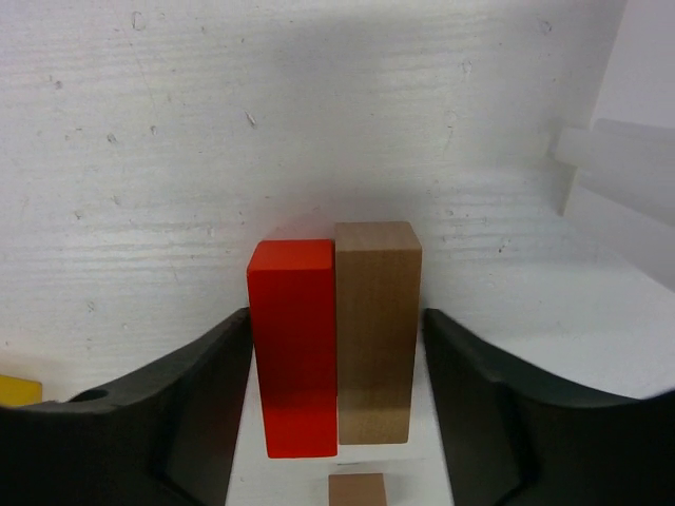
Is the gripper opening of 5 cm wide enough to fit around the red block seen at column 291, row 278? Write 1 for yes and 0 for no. 1
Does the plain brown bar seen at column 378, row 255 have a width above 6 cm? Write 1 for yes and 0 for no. 0
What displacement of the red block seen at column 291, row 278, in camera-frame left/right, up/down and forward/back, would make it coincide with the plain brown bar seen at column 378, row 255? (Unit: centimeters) right 2.5 cm, up 0.7 cm and back 0.3 cm
